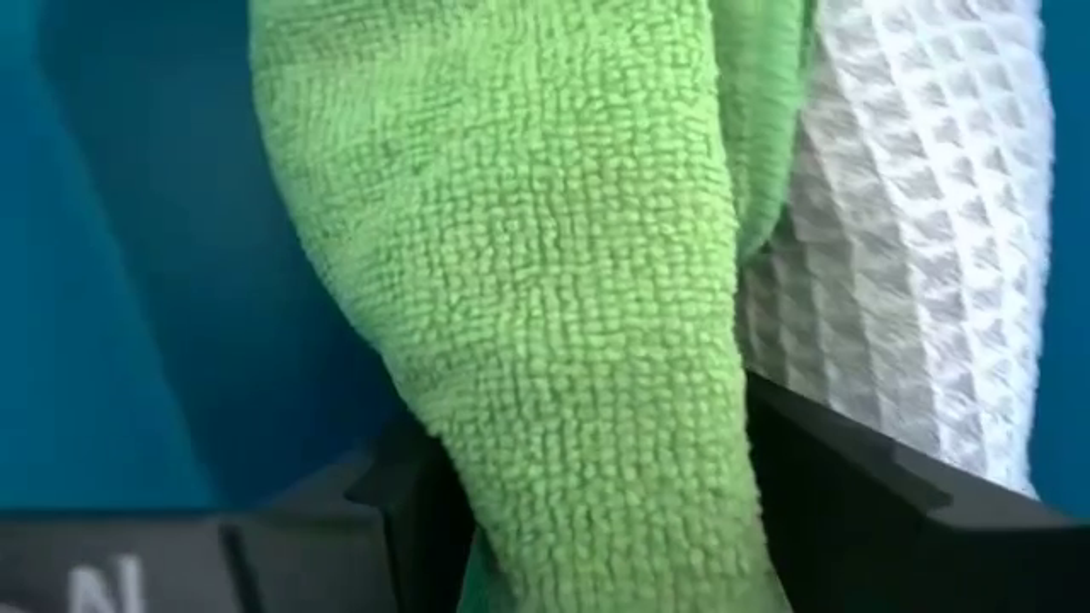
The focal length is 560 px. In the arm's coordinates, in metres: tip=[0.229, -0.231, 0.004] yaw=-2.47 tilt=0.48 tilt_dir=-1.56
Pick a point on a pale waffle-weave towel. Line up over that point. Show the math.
Pale waffle-weave towel: pixel (922, 222)
Where the gripper would land: (597, 402)
Offset right in the image: about 0.049 m
Offset up in the image: about 0.034 m
Image right, in the arm's axes = (cos(yaw), sin(yaw)) = (cos(-2.47), sin(-2.47)) = (-0.783, -0.622)
Image up, in the arm's axes = (-sin(yaw), cos(yaw)) = (0.622, -0.783)
Move = offset right * image right + offset up * image up = 0.049 * (-0.783, -0.622) + 0.034 * (0.622, -0.783) = (-0.017, -0.057) m
New position = tip + move = (0.229, -0.231) + (-0.017, -0.057) = (0.212, -0.288) m
Length of the move = sqrt((-0.017)^2 + (-0.057)^2) = 0.059 m
Lined up before moving (within 0.02 m)? 0.059 >= 0.02, so no
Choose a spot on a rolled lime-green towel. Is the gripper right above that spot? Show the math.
Rolled lime-green towel: pixel (562, 290)
Where the gripper would land: (597, 402)
Offset right in the image: about -0.019 m
Offset up in the image: about 0.021 m
Image right, in the arm's axes = (cos(yaw), sin(yaw)) = (cos(-2.47), sin(-2.47)) = (-0.783, -0.622)
Image up, in the arm's axes = (-sin(yaw), cos(yaw)) = (0.622, -0.783)
Move = offset right * image right + offset up * image up = -0.019 * (-0.783, -0.622) + 0.021 * (0.622, -0.783) = (0.028, -0.005) m
New position = tip + move = (0.229, -0.231) + (0.028, -0.005) = (0.257, -0.236) m
Length of the move = sqrt(0.028^2 + (-0.005)^2) = 0.028 m
Lined up (within 0.02 m)? 0.028 >= 0.02, so no
